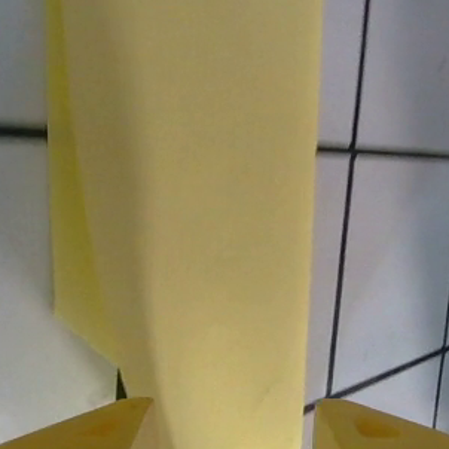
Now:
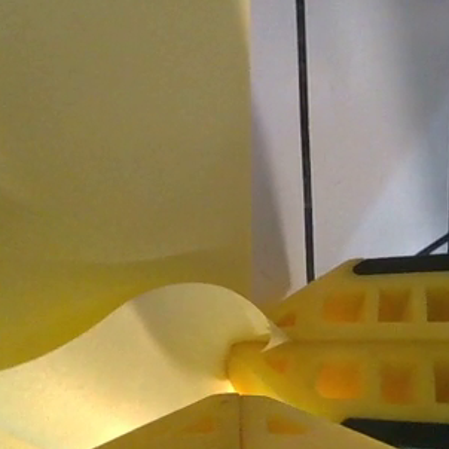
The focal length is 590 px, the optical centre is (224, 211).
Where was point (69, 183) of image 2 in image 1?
[197, 272]
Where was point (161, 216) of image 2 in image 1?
[243, 301]
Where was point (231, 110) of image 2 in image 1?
[297, 237]
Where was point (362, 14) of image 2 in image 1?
[393, 179]
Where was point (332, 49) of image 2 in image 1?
[368, 202]
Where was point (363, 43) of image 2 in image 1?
[391, 199]
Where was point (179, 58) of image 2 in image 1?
[271, 202]
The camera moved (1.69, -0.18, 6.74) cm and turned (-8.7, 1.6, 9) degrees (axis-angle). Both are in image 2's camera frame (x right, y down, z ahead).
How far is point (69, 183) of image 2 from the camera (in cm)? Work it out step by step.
Match in image 1: (197, 272)
Lens distortion: small
Corrected for the turn = (197, 272) rotated by (8.7, -1.6, -9) degrees = (183, 187)
Shift in x = 183 - 69 = 114 px
Pixels from centre = 183 - 224 = -41 px
Depth = (focal length * move right - pixels from centre * move ahead) / shift = (590 * 1.69 - (-41) * 6.74) / 114 = (997.1 - (-276.34)) / 114 = 1273.44 / 114 = 11.2 cm
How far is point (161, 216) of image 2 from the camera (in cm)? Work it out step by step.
Match in image 1: (243, 301)
Lens distortion: small
Corrected for the turn = (243, 301) rotated by (8.7, -1.6, -9) degrees = (233, 208)
Shift in x = 233 - 161 = 72 px
Pixels from centre = 233 - 224 = 9 px
Depth = (focal length * move right - pixels from centre * move ahead) / shift = (590 * 1.69 - 9 * 6.74) / 72 = (997.1 - 60.66) / 72 = 936.44 / 72 = 13.0 cm
